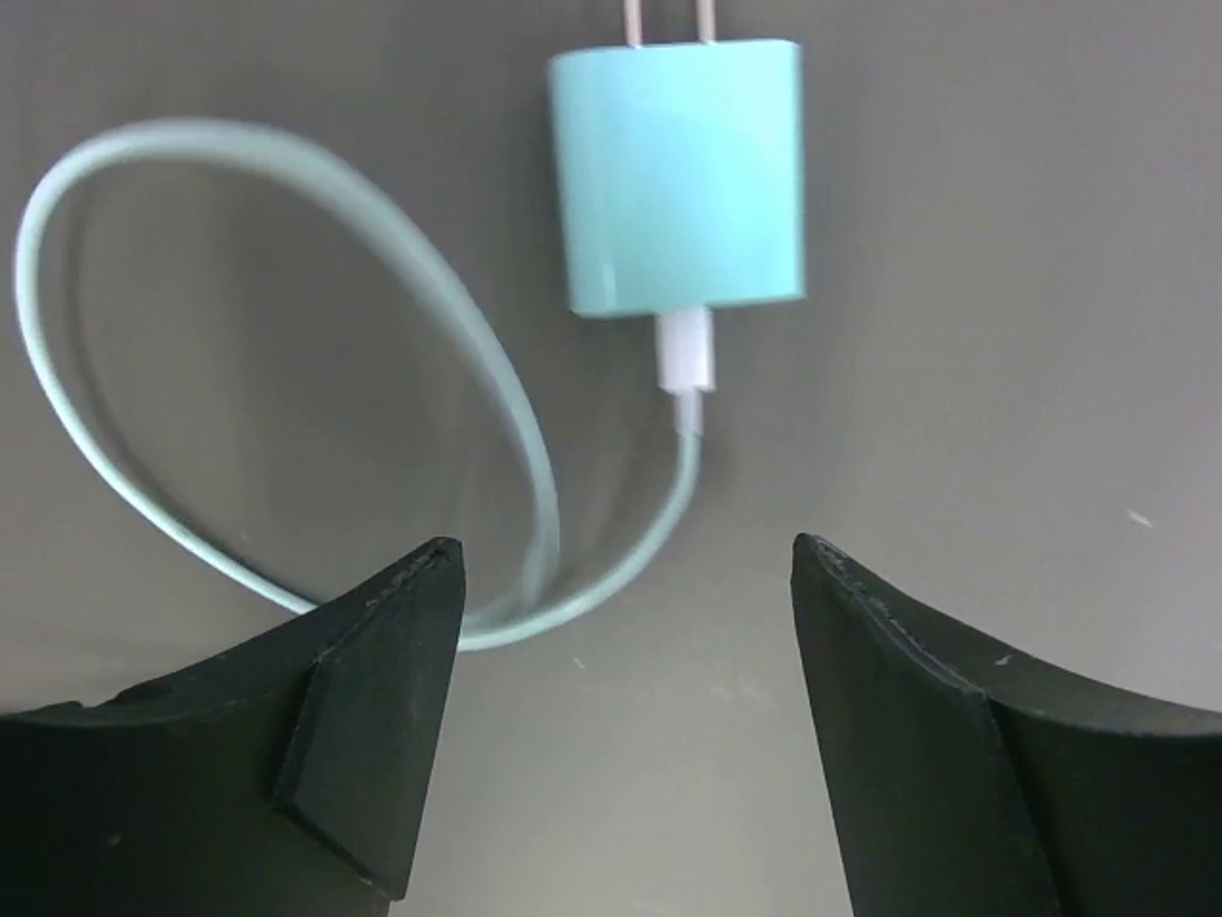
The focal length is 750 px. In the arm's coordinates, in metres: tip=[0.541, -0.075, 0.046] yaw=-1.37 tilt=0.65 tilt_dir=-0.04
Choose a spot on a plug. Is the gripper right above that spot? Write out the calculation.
Plug: pixel (678, 176)
Spot straight below the gripper: (610, 523)
Offset right in the image ~ 0.007 m
Offset up in the image ~ 0.070 m
Image right, in the arm's axes = (cos(yaw), sin(yaw)) = (cos(-1.37), sin(-1.37)) = (0.199, -0.980)
Image up, in the arm's axes = (-sin(yaw), cos(yaw)) = (0.980, 0.199)
Move = offset right * image right + offset up * image up = 0.007 * (0.199, -0.980) + 0.070 * (0.980, 0.199) = (0.070, 0.007) m
New position = tip + move = (0.541, -0.075) + (0.070, 0.007) = (0.611, -0.068) m
Length of the move = sqrt(0.070**2 + 0.007**2) = 0.070 m
Lined up (within 0.02 m)? 0.070 >= 0.02, so no
